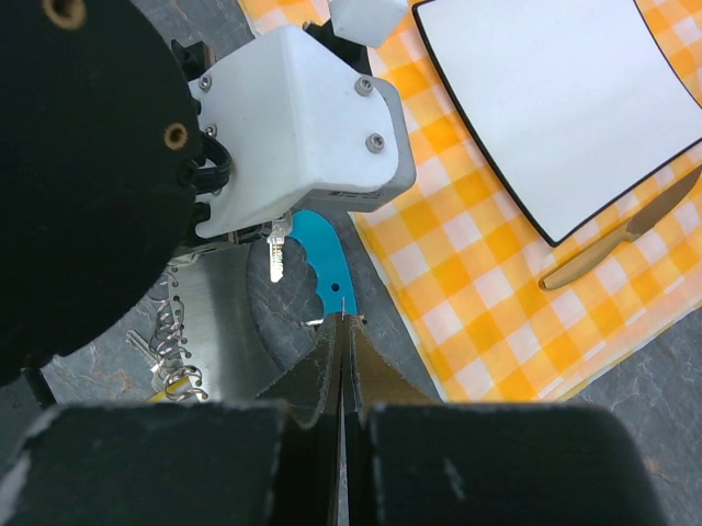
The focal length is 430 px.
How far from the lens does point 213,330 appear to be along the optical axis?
0.951ft

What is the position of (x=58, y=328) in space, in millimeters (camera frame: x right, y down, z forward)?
(-45, 10, 65)

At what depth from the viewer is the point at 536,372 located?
33.5cm

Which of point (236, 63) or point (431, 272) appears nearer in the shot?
point (236, 63)

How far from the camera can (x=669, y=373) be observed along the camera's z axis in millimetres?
372

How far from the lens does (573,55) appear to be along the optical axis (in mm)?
361

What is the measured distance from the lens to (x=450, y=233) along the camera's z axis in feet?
1.085

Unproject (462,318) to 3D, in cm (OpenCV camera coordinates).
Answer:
(8.6, 4.1, 32.6)

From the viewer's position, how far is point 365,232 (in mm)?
314

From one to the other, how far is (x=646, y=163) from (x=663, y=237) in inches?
2.69

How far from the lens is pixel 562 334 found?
345 mm

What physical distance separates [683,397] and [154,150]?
0.467 metres

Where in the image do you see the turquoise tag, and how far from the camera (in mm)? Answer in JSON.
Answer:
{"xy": [324, 269], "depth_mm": 307}

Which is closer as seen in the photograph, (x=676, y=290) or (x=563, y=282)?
(x=563, y=282)

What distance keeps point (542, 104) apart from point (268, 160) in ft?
1.000

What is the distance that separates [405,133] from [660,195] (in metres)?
0.361

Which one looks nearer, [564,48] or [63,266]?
[63,266]

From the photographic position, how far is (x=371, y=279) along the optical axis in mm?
319
